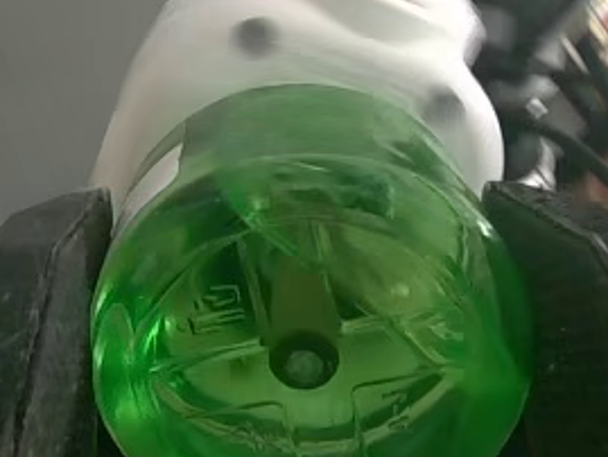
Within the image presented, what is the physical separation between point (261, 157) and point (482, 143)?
0.211ft

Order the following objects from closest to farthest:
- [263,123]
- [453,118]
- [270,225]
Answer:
[270,225] → [263,123] → [453,118]

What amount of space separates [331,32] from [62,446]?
8.8cm

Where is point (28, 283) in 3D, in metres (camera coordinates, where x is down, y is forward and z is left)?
(0.005, 0.075, 0.023)

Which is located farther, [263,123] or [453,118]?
[453,118]

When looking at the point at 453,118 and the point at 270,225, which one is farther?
the point at 453,118

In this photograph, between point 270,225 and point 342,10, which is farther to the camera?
point 342,10

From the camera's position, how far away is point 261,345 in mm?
92

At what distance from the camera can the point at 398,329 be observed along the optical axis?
0.297 ft

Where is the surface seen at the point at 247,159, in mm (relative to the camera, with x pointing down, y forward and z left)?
(-7, 89, 6)

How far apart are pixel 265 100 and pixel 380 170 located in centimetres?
2.8

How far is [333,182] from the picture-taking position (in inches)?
3.45

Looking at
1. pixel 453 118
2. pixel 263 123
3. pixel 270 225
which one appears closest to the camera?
pixel 270 225

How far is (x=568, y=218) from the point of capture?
87 millimetres

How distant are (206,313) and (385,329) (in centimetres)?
1.8

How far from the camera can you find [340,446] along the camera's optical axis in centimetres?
9.4

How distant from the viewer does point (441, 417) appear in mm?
93

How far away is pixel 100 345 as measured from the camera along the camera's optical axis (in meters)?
0.088

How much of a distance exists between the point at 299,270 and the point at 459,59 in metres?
0.077

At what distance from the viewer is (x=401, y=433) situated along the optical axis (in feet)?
0.307

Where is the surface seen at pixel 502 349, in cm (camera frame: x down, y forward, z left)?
(1.1, 8.9, -1.9)

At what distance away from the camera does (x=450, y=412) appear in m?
0.092
